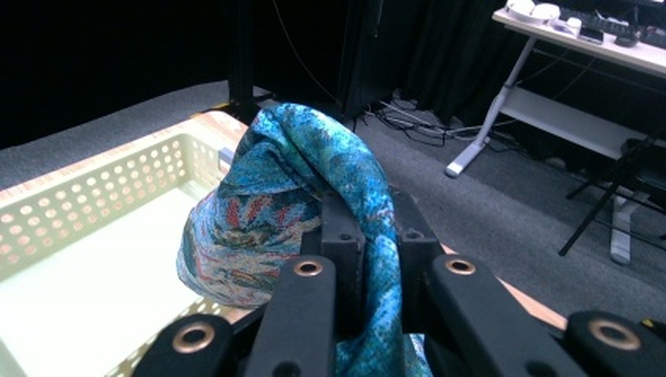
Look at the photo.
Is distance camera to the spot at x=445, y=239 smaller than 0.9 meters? no
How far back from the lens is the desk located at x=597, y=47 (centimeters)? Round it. About 112 centimeters.
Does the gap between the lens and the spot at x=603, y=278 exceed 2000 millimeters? no
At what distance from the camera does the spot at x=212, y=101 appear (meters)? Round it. Depth: 1.83 meters.
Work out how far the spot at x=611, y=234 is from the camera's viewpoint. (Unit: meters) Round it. Depth: 1.53 meters.
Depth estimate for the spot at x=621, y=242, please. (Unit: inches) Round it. It's 58 inches away.
